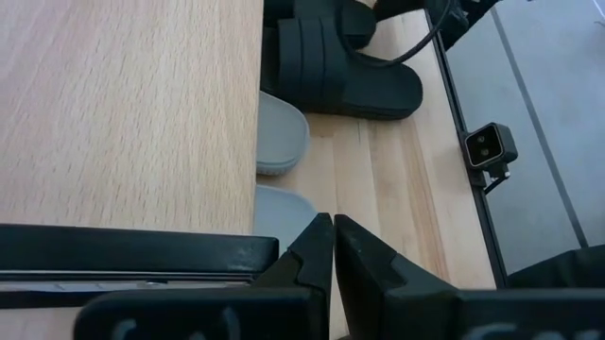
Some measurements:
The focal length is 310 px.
Distance of the spot at pixel (529, 197) from the lens? Answer in a sentence. Along the camera's viewing axis, the spot at pixel (529, 197) is 69.7 inches out.
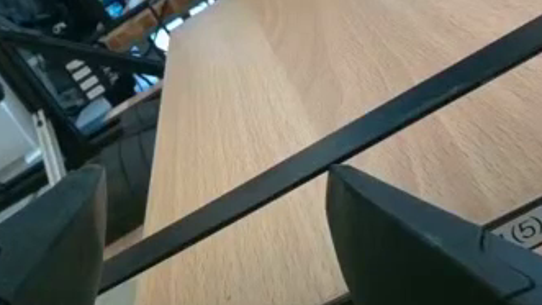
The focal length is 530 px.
Distance of the spot at pixel (54, 68) from the lens? Answer in a sentence. Along the camera's viewing axis, the spot at pixel (54, 68) is 32.7 inches out.
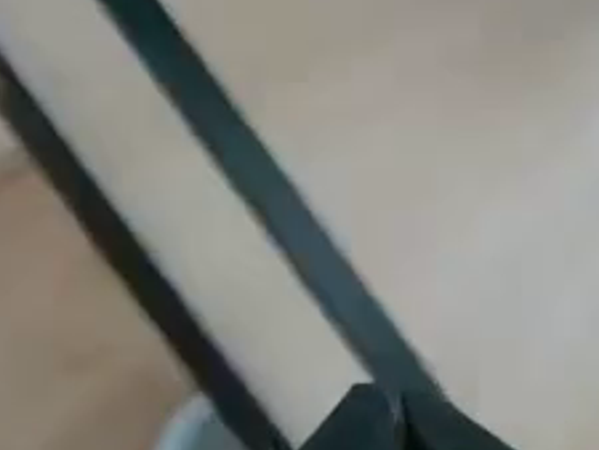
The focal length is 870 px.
Distance of the spot at pixel (384, 448) from the lens? Answer in a sentence. Along the camera's viewing axis, the spot at pixel (384, 448) is 3.4 inches out.
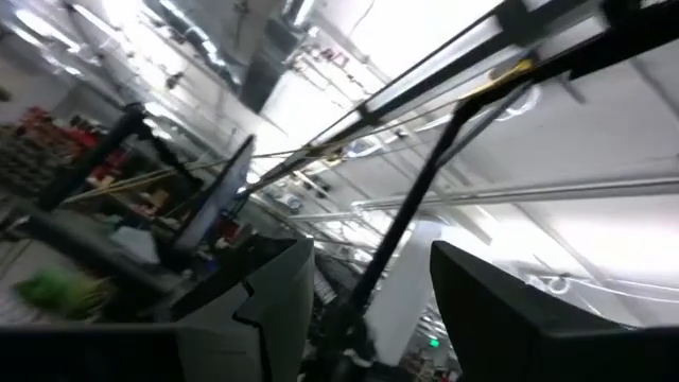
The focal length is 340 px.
Distance of the spot at pixel (358, 210) from the lens? Answer in a sentence. Along the camera's viewing axis, the spot at pixel (358, 210) is 228.9 inches out.
